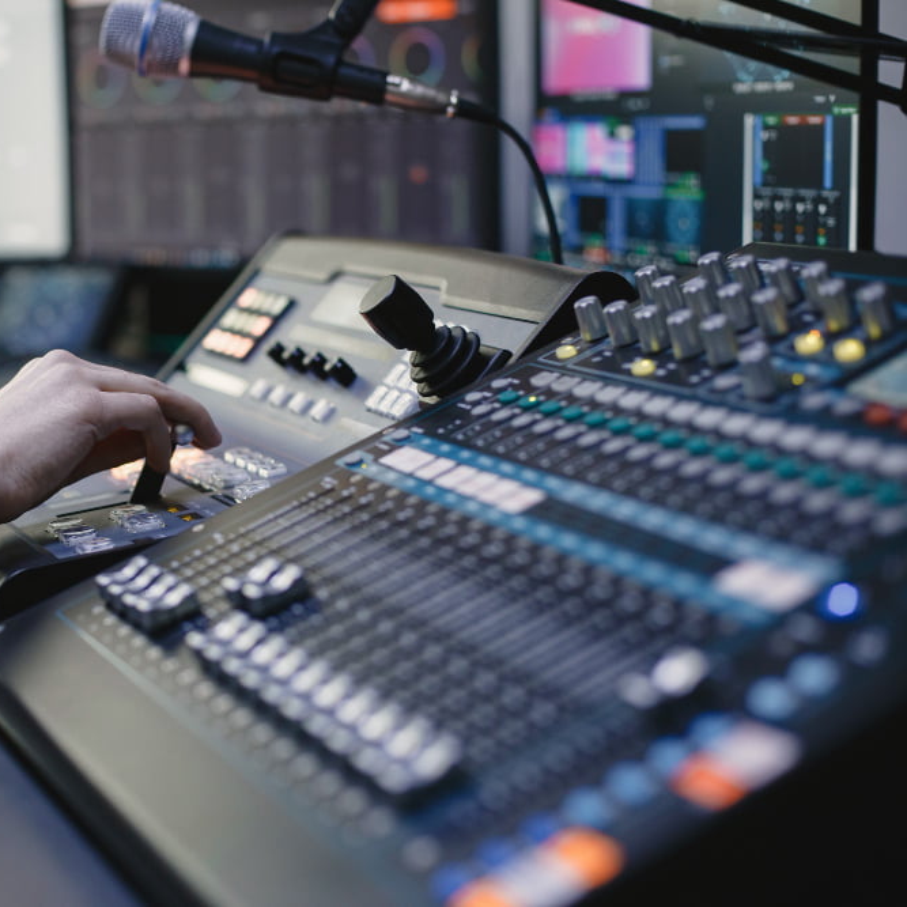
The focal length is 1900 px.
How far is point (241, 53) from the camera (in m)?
1.21
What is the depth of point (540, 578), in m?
0.86
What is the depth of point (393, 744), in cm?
78.5
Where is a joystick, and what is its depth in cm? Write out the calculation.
Position in the image: (427, 340)
Edges: (369, 291), (476, 380)
Span in the image = sqrt((476 - 369)**2 + (380 - 291)**2) = 139 px
Physical span ~ 8.0 cm
Depth = focal length * physical span / span in the image = 1900 * 8.0 / 139 = 109.4 cm
